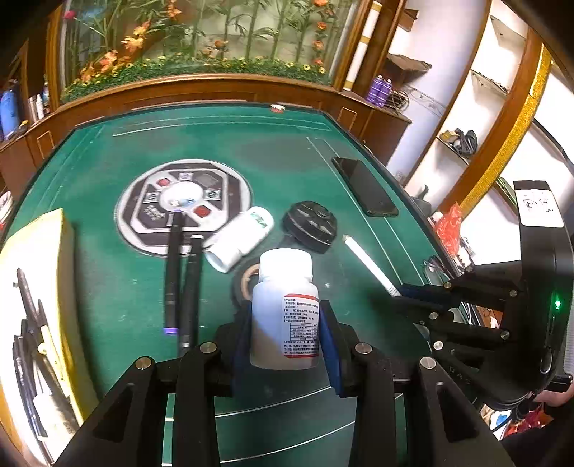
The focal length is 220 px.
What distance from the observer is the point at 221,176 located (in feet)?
1.02

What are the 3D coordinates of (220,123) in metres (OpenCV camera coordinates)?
(-0.145, -0.287, 0.434)

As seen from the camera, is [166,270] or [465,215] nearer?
[166,270]

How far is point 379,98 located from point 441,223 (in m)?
0.90

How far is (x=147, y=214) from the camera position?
0.24 m

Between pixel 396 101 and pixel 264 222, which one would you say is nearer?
pixel 264 222

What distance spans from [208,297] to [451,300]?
0.22m

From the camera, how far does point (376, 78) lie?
1023mm

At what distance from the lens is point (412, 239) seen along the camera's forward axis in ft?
1.06

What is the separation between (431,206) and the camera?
1.19 m

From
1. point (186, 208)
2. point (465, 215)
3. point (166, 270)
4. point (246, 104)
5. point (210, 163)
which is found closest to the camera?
point (166, 270)

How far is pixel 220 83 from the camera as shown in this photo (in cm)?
90.9

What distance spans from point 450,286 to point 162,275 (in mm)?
270

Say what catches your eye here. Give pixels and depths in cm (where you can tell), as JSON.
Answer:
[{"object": "white pill bottle", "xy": [286, 315], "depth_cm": 9.5}, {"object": "yellow tray", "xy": [39, 273]}, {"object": "green table", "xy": [251, 150], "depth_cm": 37.7}]

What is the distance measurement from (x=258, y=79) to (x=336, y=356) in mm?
1304

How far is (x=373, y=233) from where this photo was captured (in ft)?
1.02

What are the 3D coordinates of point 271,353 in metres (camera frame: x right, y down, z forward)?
(-0.005, 0.047, 0.090)

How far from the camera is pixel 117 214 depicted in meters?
0.23
